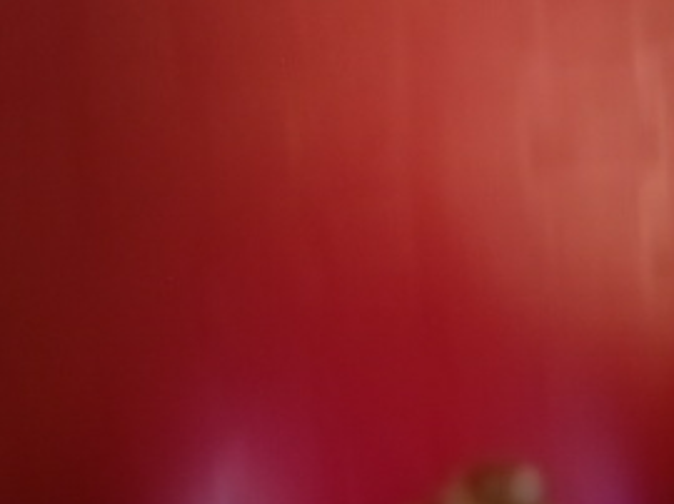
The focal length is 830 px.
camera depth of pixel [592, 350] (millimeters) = 68
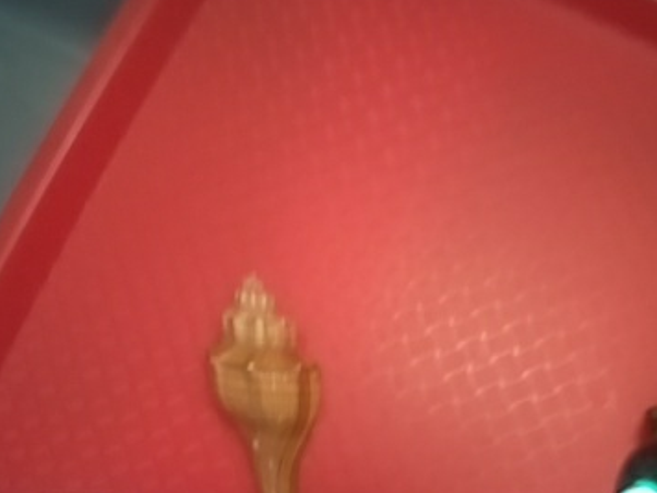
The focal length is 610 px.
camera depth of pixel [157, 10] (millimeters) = 228
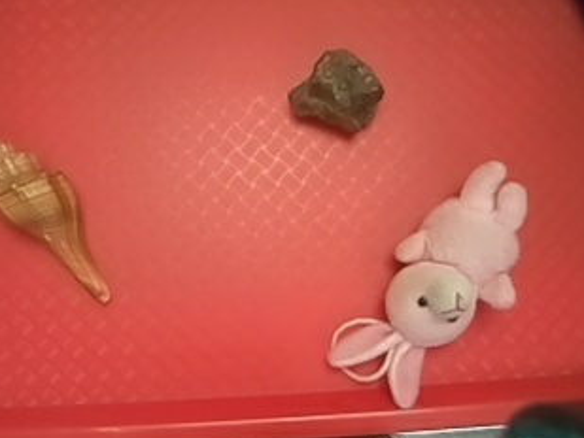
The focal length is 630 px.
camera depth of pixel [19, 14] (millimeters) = 299
